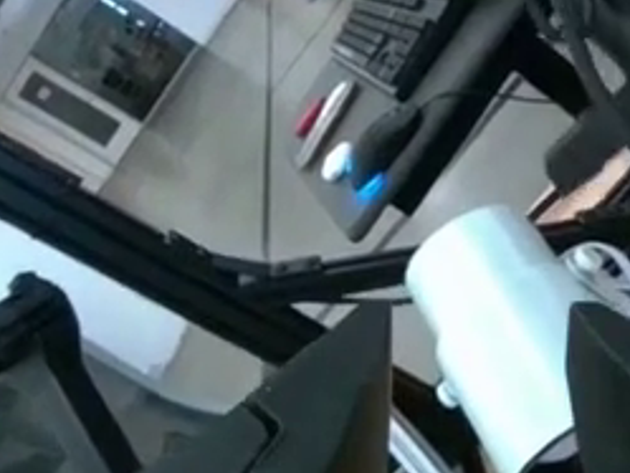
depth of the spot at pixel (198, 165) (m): 5.14
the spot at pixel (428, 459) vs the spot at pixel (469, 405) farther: spot at pixel (428, 459)
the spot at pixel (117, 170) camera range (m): 5.41
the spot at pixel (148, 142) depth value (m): 5.31
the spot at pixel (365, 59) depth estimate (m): 1.16
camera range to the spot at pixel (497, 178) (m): 2.43
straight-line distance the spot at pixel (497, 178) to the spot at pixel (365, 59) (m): 1.36
